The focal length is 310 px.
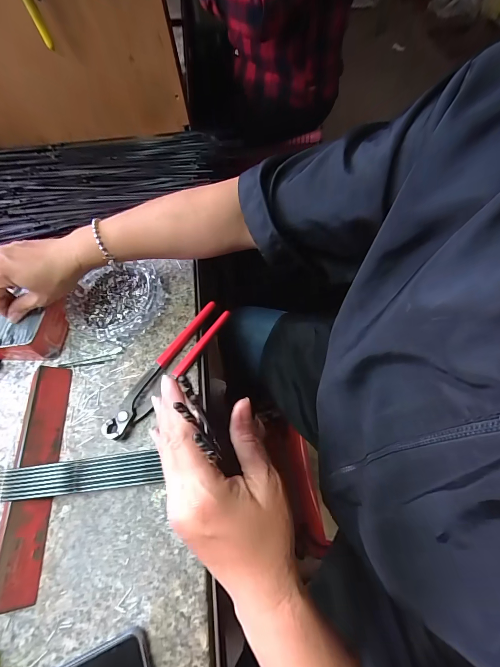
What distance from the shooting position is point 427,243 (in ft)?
0.758

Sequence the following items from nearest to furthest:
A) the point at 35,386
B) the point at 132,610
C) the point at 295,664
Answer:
1. the point at 295,664
2. the point at 132,610
3. the point at 35,386

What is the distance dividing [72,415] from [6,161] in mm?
525

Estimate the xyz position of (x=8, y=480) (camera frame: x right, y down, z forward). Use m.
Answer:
(-0.239, 0.146, 0.308)

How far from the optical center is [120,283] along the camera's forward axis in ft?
1.423

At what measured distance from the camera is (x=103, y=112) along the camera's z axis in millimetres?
596

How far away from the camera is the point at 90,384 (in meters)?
0.384

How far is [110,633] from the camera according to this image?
276 mm

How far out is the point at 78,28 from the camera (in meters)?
0.460

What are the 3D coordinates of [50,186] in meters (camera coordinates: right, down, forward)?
(-0.358, -0.264, 0.560)

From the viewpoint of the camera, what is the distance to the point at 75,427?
36.1 centimetres

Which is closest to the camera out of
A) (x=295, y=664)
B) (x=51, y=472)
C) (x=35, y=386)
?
(x=295, y=664)

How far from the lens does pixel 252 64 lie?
87.2 centimetres

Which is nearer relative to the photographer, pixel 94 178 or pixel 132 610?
pixel 132 610

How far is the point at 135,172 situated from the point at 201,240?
322 mm

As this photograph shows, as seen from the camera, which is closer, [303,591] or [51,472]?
[303,591]

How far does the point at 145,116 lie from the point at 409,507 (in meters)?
0.754

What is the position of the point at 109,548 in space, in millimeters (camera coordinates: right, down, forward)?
(-138, 211, 305)

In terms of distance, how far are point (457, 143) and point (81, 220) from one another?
55.0cm

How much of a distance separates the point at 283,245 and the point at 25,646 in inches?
17.14

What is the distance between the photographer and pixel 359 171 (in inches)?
9.68

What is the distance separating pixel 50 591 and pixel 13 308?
29.3 cm

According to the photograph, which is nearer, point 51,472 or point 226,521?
point 226,521
